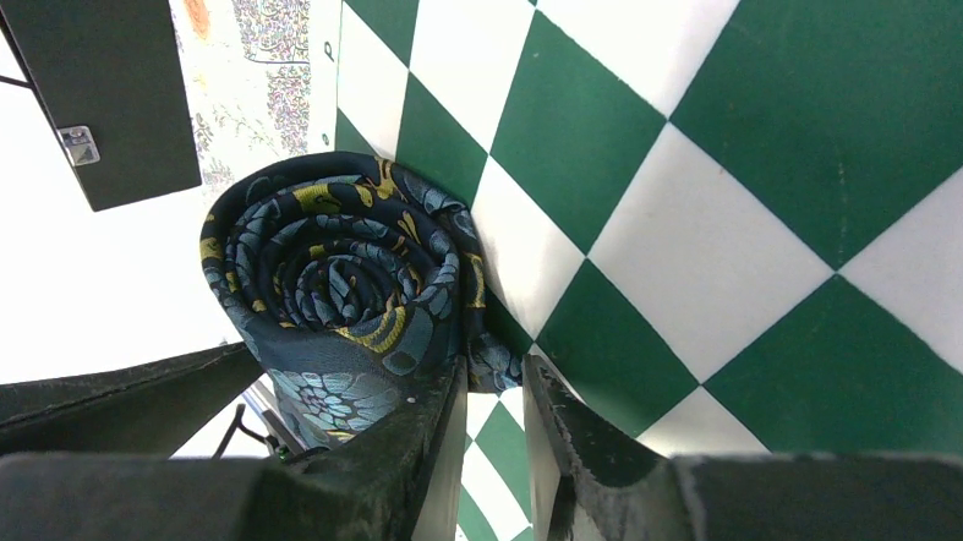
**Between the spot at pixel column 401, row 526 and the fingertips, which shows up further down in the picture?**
The spot at pixel column 401, row 526.

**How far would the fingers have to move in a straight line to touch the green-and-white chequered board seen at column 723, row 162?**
84 millimeters.

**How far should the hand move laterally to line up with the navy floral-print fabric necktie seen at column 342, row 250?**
Left 47 millimeters.

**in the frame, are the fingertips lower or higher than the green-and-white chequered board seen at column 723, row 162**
Lower.

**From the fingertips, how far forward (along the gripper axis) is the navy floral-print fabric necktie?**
34 millimeters.

